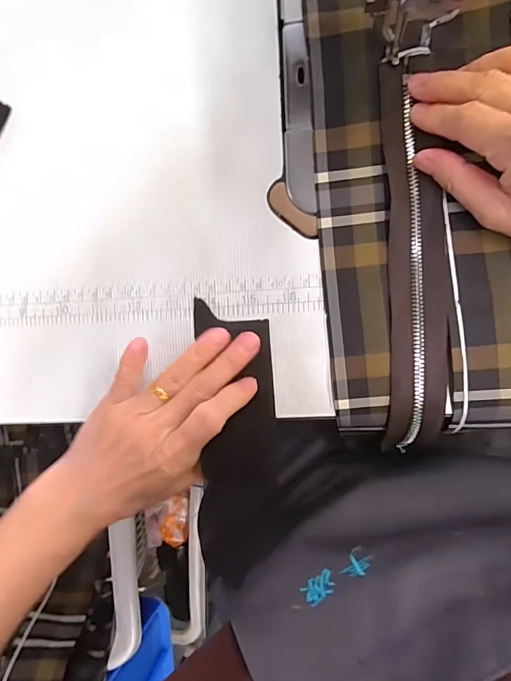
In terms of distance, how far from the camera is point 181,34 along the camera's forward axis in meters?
0.281

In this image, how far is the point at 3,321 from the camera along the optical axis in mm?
296

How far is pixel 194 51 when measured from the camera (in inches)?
11.00

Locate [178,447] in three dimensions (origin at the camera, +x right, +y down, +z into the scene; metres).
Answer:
(-0.043, 0.060, 0.238)

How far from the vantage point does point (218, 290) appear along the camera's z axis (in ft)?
0.897

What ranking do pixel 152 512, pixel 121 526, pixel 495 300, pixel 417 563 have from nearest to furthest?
pixel 417 563 → pixel 495 300 → pixel 121 526 → pixel 152 512

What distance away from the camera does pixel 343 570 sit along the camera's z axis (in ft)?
0.654

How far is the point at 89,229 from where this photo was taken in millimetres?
287

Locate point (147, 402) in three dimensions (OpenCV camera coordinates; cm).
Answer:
(-6.4, 3.8, 25.3)

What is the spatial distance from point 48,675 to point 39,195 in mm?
373

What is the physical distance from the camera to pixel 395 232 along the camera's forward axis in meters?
0.251

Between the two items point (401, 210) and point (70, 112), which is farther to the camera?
point (70, 112)

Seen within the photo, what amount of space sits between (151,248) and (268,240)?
76 mm

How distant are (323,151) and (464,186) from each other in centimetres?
8.4

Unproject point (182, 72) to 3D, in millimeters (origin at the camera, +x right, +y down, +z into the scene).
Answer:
(-46, -168, 280)

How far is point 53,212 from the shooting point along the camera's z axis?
292 millimetres

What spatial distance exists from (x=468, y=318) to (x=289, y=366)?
0.108 meters

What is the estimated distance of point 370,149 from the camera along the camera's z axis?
258 mm

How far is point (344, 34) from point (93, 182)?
0.179 meters

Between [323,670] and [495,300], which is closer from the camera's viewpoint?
[323,670]

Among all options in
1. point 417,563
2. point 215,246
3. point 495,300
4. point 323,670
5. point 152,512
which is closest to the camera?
point 323,670

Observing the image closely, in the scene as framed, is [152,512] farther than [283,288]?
Yes

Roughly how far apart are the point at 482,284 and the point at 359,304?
2.73 inches
